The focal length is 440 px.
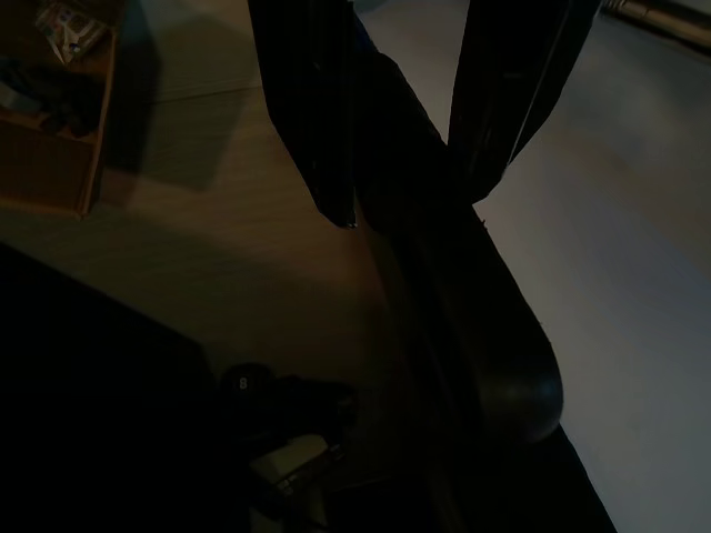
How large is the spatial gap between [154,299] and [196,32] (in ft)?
1.853

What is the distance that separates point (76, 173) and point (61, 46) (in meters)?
0.159

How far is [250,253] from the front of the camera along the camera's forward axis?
91.8cm

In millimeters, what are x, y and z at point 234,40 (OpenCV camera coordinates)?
(-169, -326, 624)

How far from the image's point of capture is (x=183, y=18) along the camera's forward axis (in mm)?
593

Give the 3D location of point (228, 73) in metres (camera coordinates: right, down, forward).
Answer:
(-0.187, -0.293, 0.657)

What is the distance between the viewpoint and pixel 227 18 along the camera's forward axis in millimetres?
603

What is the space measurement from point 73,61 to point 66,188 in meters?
0.164

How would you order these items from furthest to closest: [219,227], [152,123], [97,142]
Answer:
[219,227] > [152,123] > [97,142]

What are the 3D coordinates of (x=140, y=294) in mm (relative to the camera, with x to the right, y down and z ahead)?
(-455, 49, 941)

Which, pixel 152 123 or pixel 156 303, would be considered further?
pixel 156 303

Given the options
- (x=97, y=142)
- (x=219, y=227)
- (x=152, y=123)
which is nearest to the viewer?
(x=97, y=142)

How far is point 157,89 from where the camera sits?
0.654m

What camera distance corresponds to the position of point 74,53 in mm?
565

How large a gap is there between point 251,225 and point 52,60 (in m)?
0.397

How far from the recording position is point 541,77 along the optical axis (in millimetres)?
68

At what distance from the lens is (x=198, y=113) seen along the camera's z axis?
27.23 inches

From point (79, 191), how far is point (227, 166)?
24.2cm

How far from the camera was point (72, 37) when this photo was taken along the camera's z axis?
552 mm

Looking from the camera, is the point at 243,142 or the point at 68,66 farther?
the point at 243,142

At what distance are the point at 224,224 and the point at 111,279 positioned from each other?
0.265m

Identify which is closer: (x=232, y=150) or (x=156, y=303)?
(x=232, y=150)

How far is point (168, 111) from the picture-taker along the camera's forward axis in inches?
26.79
